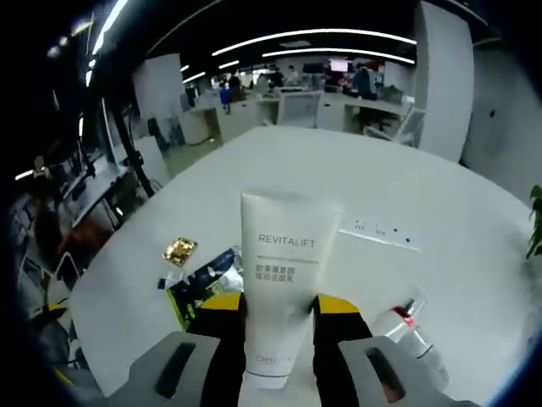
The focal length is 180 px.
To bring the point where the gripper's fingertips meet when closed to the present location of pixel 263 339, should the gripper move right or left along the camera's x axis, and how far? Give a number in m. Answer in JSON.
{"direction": "left", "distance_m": 0.023}

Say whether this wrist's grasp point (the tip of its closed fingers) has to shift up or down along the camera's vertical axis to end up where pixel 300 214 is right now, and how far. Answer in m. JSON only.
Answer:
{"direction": "up", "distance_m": 0.054}

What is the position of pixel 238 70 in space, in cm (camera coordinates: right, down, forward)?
(-132.7, -434.4, 411.4)

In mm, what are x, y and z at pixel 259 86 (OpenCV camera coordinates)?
(-596, -3412, 3947)

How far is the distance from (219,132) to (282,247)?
389.0 centimetres

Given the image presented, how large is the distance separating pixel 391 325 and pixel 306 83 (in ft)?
19.602

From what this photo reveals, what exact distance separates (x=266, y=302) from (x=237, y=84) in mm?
5495

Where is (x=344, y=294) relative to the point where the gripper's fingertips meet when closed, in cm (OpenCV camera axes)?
(7.9, 6.4, 10.1)

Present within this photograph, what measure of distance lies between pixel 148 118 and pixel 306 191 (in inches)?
167.12

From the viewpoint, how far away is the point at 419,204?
0.347 metres

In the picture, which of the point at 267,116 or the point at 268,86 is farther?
the point at 268,86

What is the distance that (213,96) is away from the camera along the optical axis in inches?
96.23

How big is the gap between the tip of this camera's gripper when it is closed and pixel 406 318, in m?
0.161

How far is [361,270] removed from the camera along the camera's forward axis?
25.2 centimetres

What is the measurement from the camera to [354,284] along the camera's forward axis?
23.7 centimetres

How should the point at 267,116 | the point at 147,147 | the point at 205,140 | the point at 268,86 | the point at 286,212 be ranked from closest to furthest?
the point at 286,212, the point at 147,147, the point at 267,116, the point at 205,140, the point at 268,86

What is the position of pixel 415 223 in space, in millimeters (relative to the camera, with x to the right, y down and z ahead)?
(288, 24, 307)

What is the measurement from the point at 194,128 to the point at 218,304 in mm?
3819

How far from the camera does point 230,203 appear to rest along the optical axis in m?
0.412

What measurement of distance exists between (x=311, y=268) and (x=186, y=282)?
0.826 feet

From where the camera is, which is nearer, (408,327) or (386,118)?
(408,327)

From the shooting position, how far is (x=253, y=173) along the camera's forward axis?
510 millimetres

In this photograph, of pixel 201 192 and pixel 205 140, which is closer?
pixel 201 192

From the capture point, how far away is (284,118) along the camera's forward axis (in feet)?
4.706

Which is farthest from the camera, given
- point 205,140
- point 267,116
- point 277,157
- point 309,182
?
point 205,140

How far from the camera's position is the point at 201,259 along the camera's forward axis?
297 mm

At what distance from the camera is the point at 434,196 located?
0.365 meters
